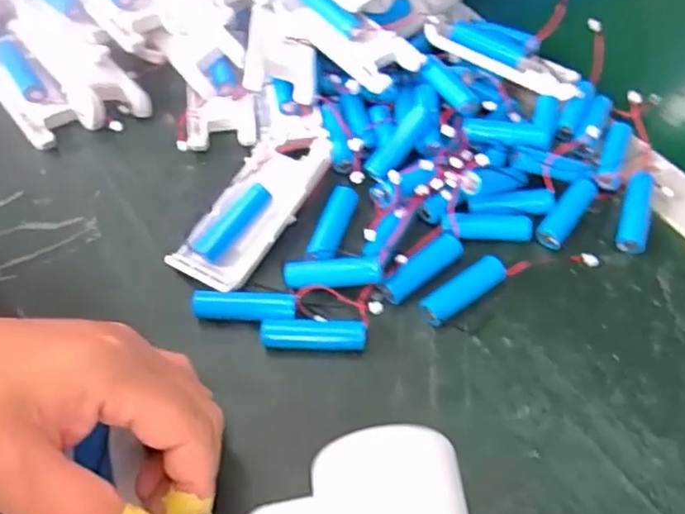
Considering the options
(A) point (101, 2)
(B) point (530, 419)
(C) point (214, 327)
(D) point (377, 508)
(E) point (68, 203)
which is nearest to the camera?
(D) point (377, 508)

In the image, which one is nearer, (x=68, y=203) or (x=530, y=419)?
(x=530, y=419)

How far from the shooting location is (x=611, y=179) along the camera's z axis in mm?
365

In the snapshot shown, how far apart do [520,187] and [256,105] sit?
0.182 m

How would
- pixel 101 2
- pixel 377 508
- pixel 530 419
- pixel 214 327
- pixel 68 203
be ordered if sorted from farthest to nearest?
pixel 101 2
pixel 68 203
pixel 214 327
pixel 530 419
pixel 377 508

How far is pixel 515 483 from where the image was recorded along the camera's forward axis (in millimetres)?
284

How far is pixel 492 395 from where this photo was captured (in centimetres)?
30.8

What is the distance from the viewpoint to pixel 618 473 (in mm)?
284

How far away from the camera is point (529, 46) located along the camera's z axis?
0.418 m

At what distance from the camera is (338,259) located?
33.2 centimetres

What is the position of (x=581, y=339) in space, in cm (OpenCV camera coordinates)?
(12.8, 4.4, 32.5)

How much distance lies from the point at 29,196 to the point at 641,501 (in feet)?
1.184

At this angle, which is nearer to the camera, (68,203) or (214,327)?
(214,327)

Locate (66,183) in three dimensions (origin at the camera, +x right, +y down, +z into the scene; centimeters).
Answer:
(-15.7, -4.2, 38.8)

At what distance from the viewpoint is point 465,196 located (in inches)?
14.02

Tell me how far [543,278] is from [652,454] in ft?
0.354

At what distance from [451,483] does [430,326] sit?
0.100m

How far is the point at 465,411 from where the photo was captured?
0.999ft

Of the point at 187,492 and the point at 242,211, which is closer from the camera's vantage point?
the point at 187,492

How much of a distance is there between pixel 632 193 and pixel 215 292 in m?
0.246

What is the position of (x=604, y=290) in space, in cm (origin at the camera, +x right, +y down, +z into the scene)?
(14.7, 1.9, 34.1)

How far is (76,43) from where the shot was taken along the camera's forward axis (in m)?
0.428

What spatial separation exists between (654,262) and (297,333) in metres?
0.207
